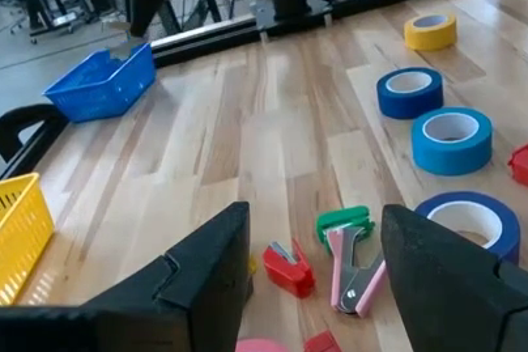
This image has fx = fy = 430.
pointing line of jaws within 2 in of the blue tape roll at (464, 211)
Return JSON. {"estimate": false}
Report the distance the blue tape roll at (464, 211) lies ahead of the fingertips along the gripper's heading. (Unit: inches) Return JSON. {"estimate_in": 5.7}
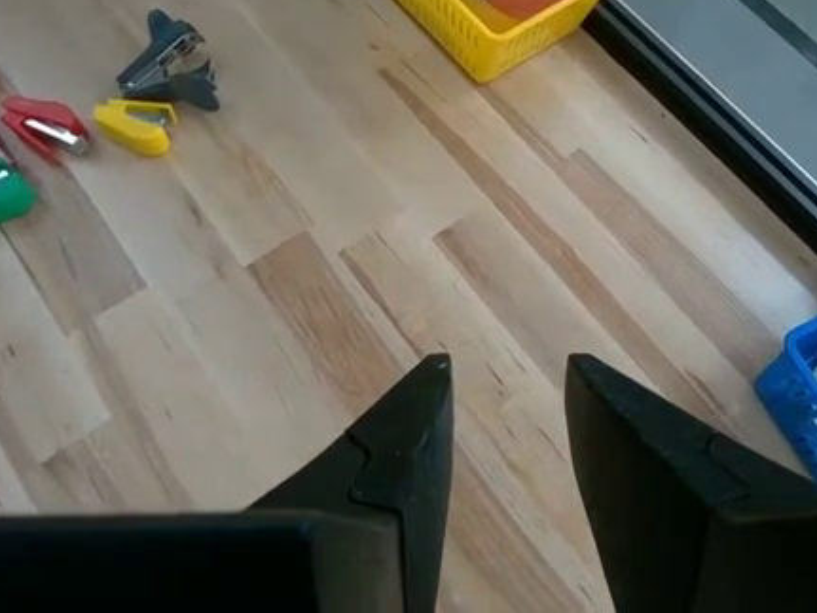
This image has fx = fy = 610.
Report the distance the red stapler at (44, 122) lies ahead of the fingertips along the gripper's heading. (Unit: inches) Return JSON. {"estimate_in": 9.2}
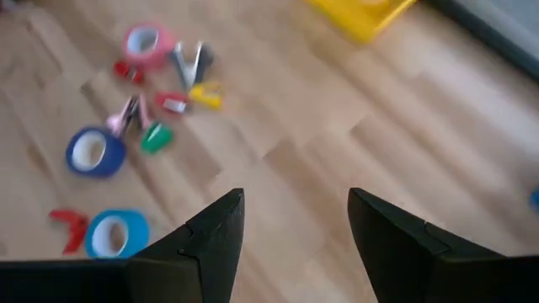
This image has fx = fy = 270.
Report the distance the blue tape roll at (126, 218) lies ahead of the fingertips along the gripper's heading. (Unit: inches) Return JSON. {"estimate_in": 6.3}
